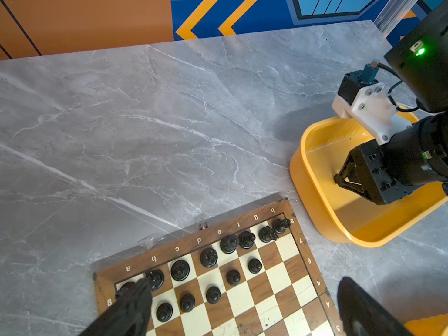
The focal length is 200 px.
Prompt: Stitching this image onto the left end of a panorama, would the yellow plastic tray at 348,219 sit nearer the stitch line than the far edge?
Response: yes

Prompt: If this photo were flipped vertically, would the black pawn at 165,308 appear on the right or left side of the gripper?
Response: left

